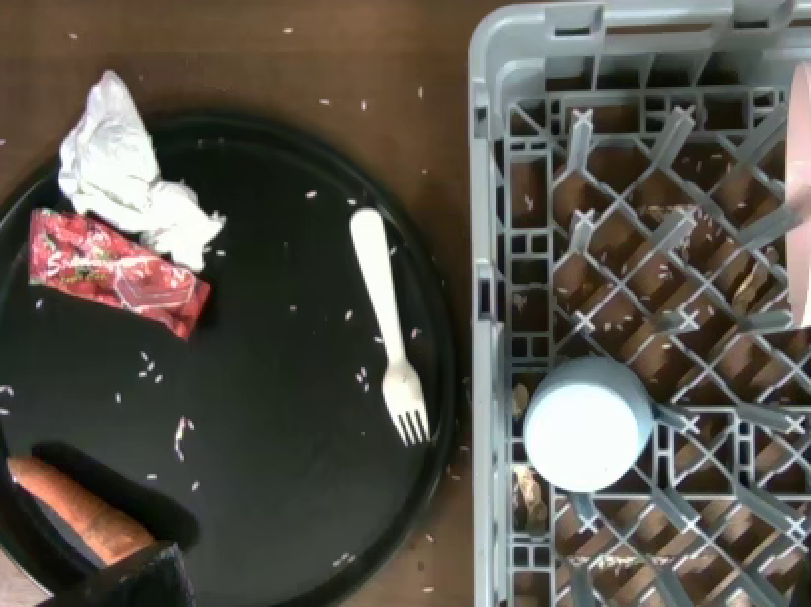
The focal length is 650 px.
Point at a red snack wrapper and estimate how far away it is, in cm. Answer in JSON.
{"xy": [84, 262], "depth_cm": 44.8}
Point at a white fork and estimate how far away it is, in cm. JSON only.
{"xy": [401, 383], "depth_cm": 42.0}
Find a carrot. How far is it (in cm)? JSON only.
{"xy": [115, 536], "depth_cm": 42.3}
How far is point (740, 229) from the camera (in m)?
0.399
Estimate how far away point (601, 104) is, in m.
0.421
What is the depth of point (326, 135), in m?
0.447
